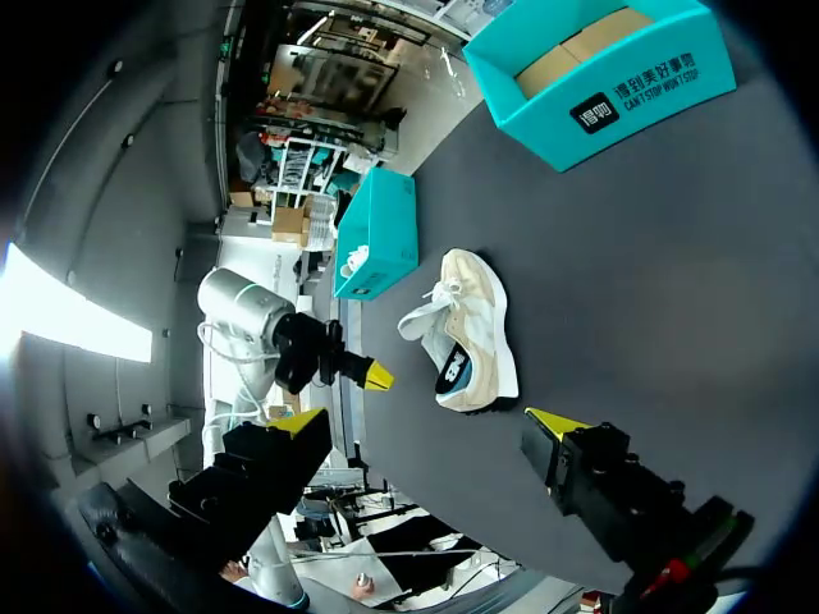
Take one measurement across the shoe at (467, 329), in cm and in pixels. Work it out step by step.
True span ~ 16.1 cm
Opposite edges: (404, 338), (503, 325)
Span in pixels = sqrt((503 - 404)**2 + (338 - 325)**2) = 100 px
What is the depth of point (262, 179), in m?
3.076
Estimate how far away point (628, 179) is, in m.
0.241
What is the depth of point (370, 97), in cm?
358.1
